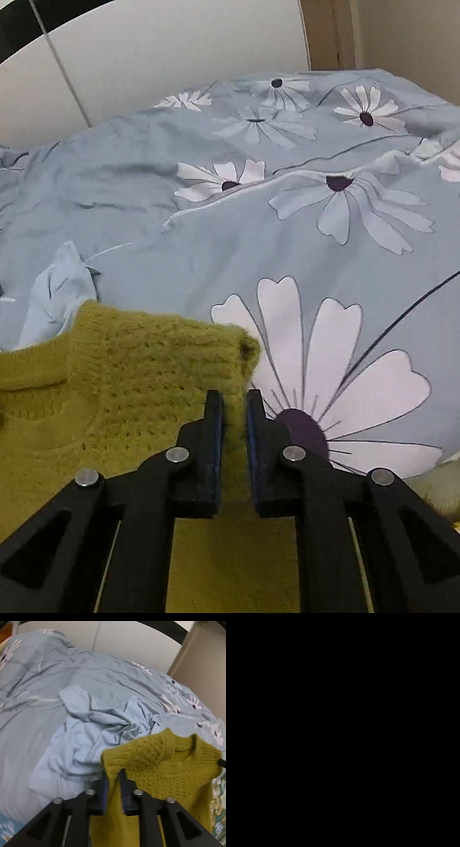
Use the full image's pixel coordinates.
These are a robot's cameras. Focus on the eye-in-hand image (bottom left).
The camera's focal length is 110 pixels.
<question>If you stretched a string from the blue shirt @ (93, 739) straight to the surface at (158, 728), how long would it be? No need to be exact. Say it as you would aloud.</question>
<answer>seventeen centimetres</answer>
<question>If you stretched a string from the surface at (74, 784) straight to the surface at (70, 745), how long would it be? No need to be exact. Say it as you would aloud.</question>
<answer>seven centimetres</answer>
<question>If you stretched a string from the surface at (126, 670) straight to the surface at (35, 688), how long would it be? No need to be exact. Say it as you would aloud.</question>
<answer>fifty-two centimetres</answer>
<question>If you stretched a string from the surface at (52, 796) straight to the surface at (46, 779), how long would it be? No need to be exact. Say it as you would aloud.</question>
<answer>three centimetres</answer>
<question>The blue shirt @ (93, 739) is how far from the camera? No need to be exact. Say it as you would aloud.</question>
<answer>twenty centimetres</answer>
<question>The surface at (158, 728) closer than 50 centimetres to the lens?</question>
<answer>yes</answer>
